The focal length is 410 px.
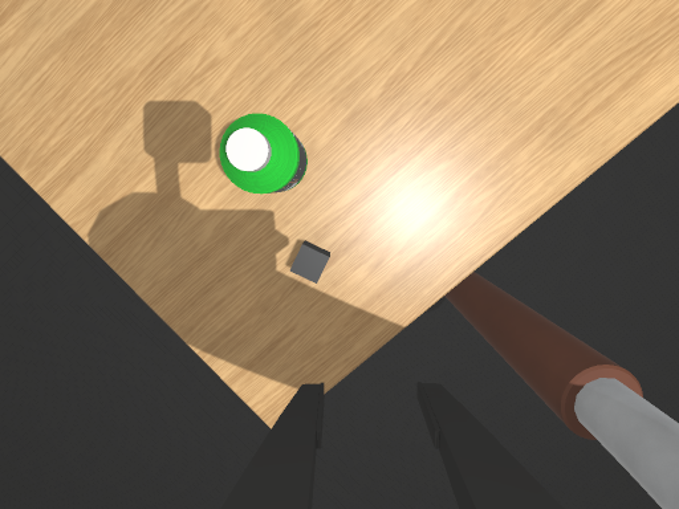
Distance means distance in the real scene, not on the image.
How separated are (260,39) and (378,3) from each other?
0.121 m

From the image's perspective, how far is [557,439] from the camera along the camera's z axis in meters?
1.488

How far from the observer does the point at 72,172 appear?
427 mm

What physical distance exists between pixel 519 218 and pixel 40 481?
6.302 feet

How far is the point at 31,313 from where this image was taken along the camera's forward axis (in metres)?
1.417

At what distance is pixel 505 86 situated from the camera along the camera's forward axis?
411mm

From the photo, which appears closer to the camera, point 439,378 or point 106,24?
point 106,24

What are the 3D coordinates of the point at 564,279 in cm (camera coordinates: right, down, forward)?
(76.4, 8.3, 138.9)

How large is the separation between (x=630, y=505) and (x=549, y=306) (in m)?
0.856

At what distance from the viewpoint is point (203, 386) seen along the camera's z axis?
1459 mm

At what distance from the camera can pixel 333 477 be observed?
1.518 meters

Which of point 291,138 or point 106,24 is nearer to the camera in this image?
point 291,138

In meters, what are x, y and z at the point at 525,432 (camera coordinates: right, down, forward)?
(0.677, 0.648, 1.484)

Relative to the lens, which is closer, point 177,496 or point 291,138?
point 291,138

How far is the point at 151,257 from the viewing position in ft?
1.448

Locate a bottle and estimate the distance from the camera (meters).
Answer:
[257, 154], 0.291 meters

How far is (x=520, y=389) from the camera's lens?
1.456 m

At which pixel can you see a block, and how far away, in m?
(310, 261), 0.410 m

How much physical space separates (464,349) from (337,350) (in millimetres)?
1093
